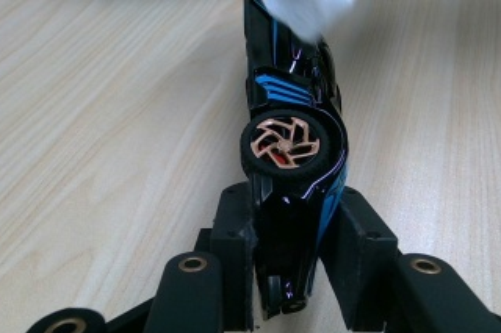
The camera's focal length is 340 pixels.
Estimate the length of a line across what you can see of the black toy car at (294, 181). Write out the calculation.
True span: about 8.1 cm
Edge pixels: (294, 35), (294, 311)
Span in pixels = 311 - 35 = 276 px
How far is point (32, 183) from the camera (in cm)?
15.9
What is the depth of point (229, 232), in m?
0.076
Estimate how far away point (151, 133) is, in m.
0.174
